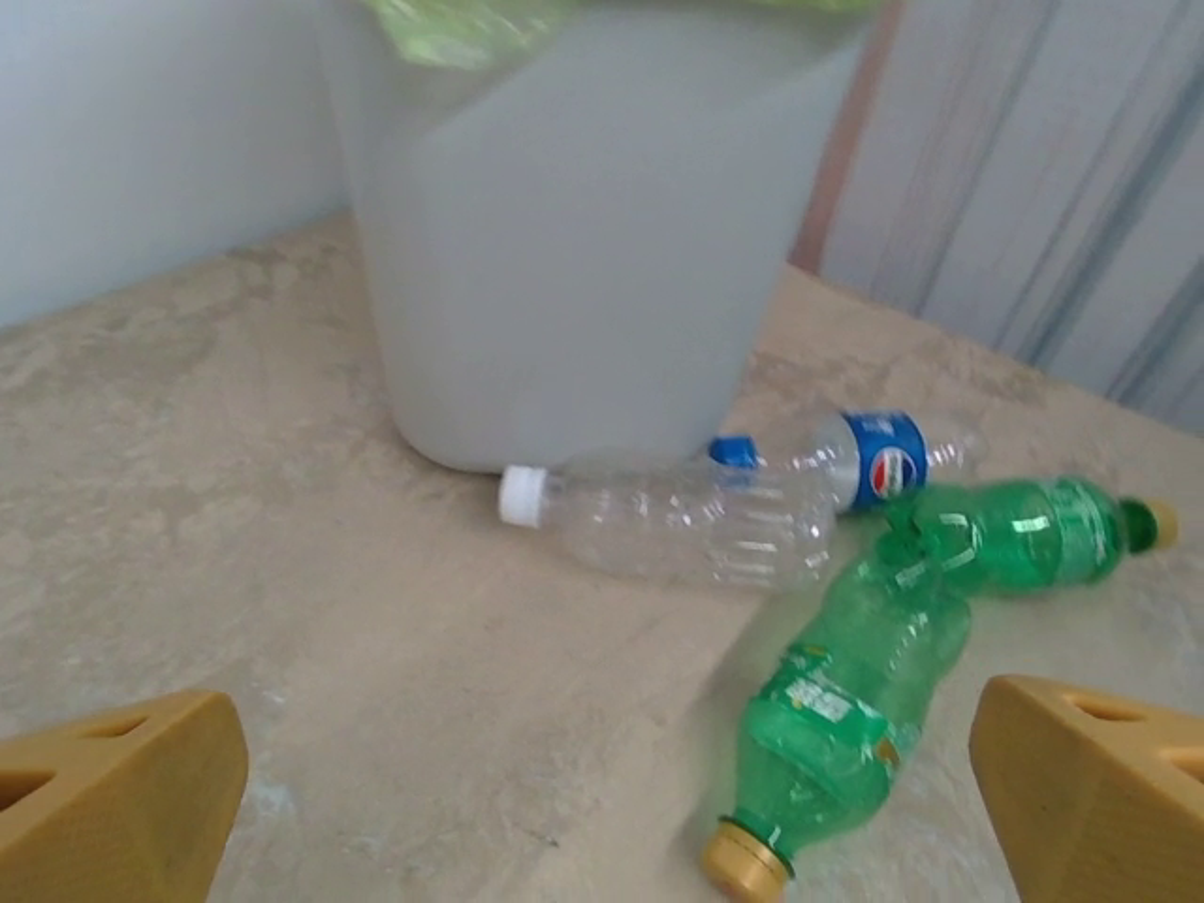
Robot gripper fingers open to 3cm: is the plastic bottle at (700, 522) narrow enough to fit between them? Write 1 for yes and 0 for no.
0
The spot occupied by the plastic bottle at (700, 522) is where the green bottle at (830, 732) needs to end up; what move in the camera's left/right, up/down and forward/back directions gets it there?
left: 4cm; up: 7cm; forward: 8cm
